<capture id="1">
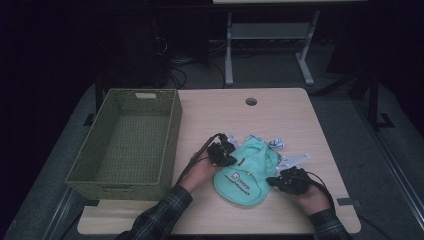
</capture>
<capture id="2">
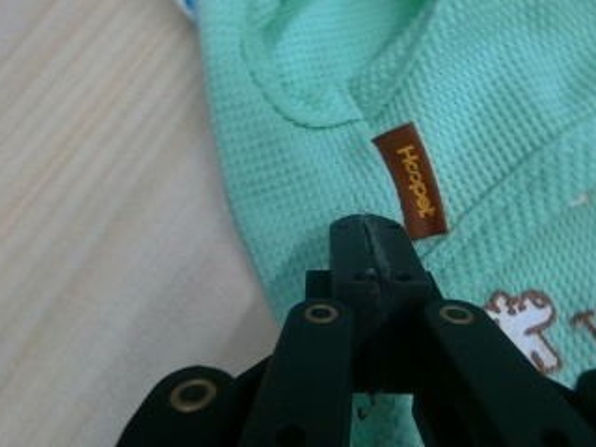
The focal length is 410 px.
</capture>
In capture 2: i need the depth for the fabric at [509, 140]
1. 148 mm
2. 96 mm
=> 2
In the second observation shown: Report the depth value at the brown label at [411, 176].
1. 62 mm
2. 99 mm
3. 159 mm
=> 2
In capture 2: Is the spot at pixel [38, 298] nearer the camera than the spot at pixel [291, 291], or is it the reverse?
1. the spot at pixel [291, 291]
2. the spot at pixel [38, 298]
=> 1
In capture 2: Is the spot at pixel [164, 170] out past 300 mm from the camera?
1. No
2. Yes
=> 1
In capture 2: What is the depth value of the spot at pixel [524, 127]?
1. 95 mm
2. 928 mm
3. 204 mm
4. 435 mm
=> 1
